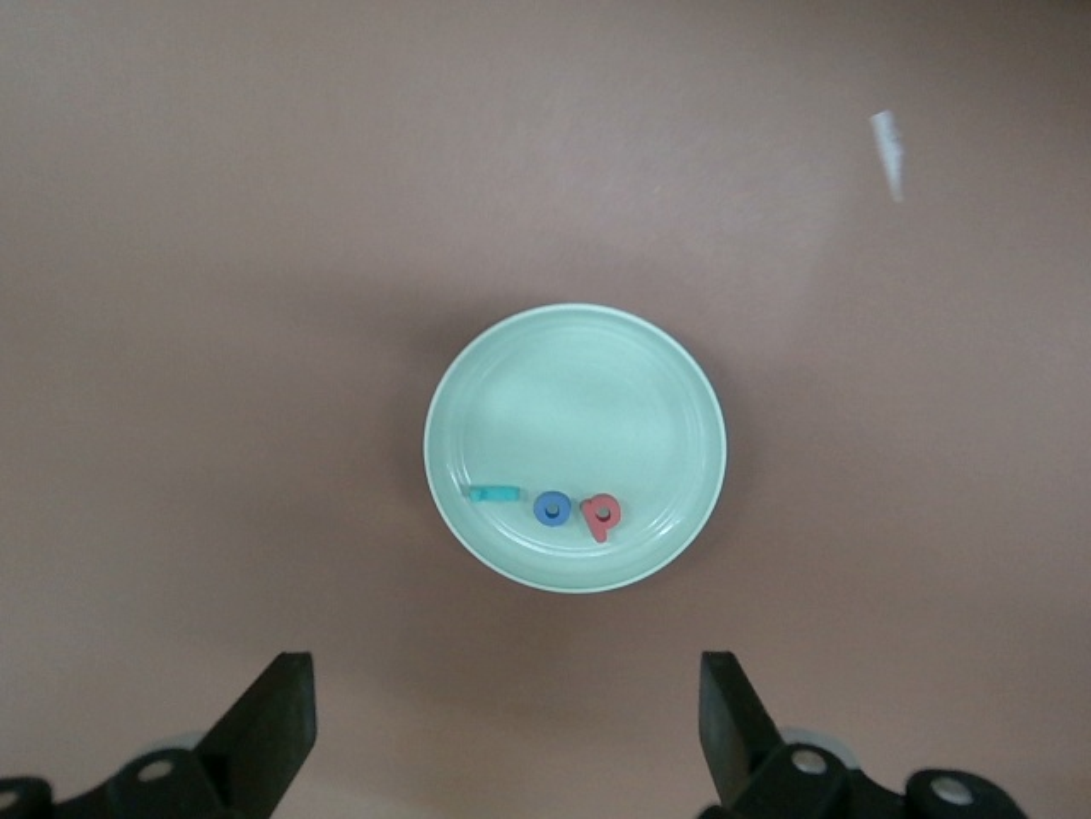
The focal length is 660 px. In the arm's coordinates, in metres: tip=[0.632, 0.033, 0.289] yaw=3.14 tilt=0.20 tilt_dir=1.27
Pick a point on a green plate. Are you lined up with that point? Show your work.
Green plate: at (573, 400)
Going straight down, the gripper lands at: (560, 389)
Gap right in the picture ≈ 0.009 m
Gap up in the picture ≈ -0.008 m
Picture right, in the arm's axes = (cos(yaw), sin(yaw)) = (cos(3.14), sin(3.14)) = (-1.000, 0.002)
Picture up, in the arm's axes = (-sin(yaw), cos(yaw)) = (-0.002, -1.000)
Move = gap right * picture right + gap up * picture up = 0.009 * (-1.000, 0.002) + (-0.008) * (-0.002, -1.000) = (-0.009, 0.008) m
New position = tip + move = (0.632, 0.033) + (-0.009, 0.008) = (0.623, 0.041) m
Length of the move = sqrt((-0.009)^2 + 0.008^2) = 0.012 m
Lined up (within 0.02 m)? 0.012 < 0.02, so yes
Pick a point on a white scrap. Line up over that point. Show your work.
White scrap: at (888, 140)
Going straight down, the gripper lands at: (560, 389)
Gap right in the picture ≈ 0.204 m
Gap up in the picture ≈ 0.151 m
Picture right, in the arm's axes = (cos(yaw), sin(yaw)) = (cos(3.14), sin(3.14)) = (-1.000, 0.002)
Picture up, in the arm's axes = (-sin(yaw), cos(yaw)) = (-0.002, -1.000)
Move = gap right * picture right + gap up * picture up = 0.204 * (-1.000, 0.002) + 0.151 * (-0.002, -1.000) = (-0.204, -0.151) m
New position = tip + move = (0.632, 0.033) + (-0.204, -0.151) = (0.428, -0.118) m
Length of the move = sqrt((-0.204)^2 + (-0.151)^2) = 0.254 m
Already lined up (within 0.02 m)? 0.254 >= 0.02, so no
